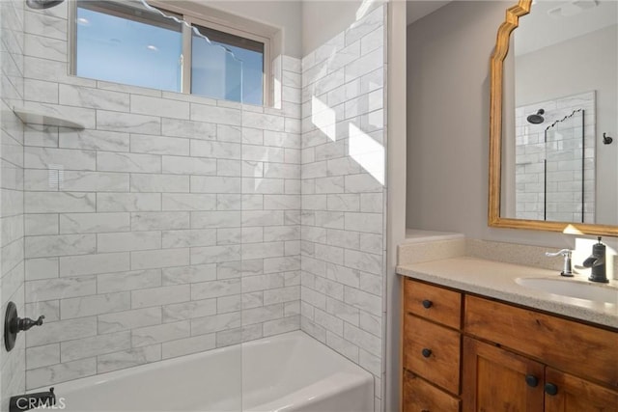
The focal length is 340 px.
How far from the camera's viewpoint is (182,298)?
2049mm

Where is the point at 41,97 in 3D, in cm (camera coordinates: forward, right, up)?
(165, -129, 52)

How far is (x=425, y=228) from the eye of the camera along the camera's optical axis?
2.33 meters

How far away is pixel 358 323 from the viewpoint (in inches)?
77.1

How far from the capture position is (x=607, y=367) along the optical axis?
105 cm

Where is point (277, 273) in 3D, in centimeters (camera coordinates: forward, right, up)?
(243, -22, -48)

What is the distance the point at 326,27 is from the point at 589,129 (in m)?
1.58

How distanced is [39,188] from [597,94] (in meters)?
2.60

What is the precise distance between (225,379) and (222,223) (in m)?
0.95

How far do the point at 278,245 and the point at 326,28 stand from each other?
4.90ft

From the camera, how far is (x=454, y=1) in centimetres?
214

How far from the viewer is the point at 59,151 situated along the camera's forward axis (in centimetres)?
165

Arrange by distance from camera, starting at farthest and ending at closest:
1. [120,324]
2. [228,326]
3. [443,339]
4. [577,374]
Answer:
[228,326] → [120,324] → [443,339] → [577,374]

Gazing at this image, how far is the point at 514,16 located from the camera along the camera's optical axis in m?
1.81

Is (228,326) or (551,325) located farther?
(228,326)

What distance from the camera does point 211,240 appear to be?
210 cm

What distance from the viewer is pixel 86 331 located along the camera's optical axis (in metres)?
1.77

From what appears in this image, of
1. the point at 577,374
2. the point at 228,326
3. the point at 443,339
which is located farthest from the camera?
the point at 228,326

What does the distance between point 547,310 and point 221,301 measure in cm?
172

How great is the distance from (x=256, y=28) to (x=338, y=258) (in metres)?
1.71

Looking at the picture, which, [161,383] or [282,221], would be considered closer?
[161,383]

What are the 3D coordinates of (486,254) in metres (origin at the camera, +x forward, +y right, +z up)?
(1.95, 1.01, -0.28)

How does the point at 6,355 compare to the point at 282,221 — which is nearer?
the point at 6,355
